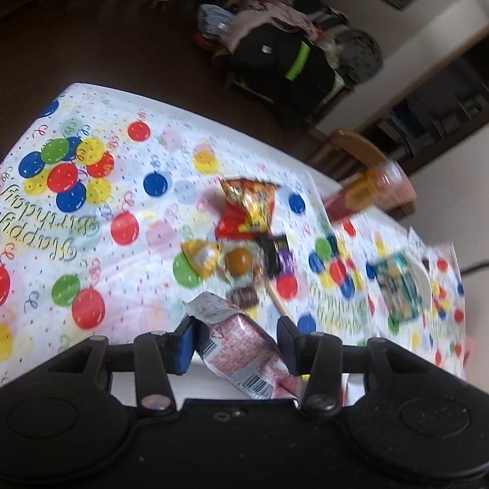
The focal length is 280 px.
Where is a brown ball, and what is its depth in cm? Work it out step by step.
Position in the image: (238, 260)
Edge pixels: (226, 268), (251, 255)
Apparent size = sqrt((251 - 226)^2 + (268 - 255)^2) = 28 px
Real size: about 4.1 cm
Distance = focal length * real size / apparent size = 280 * 4.1 / 28 = 41.0 cm
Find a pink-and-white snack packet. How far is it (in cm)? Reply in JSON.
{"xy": [236, 348], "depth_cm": 13.1}
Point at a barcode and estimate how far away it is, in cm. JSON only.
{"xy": [255, 384], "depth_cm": 13.0}
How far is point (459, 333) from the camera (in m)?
0.68
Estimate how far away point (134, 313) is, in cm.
31.6
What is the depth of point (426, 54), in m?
1.27
